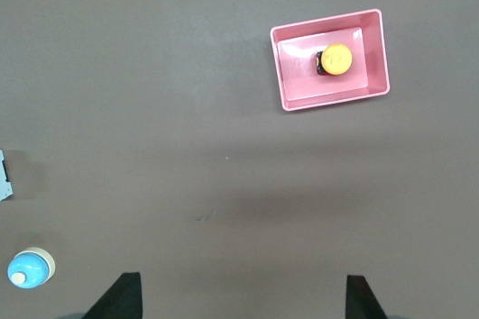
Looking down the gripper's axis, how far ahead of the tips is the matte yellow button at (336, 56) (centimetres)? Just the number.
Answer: 30
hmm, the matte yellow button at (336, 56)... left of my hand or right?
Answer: right
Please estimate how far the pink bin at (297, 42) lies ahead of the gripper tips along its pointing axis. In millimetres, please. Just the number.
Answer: 371
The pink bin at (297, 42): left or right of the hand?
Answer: right
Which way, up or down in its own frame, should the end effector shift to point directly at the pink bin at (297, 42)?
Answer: up
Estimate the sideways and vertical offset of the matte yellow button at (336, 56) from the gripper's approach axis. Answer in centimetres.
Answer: right by 10 and up by 15
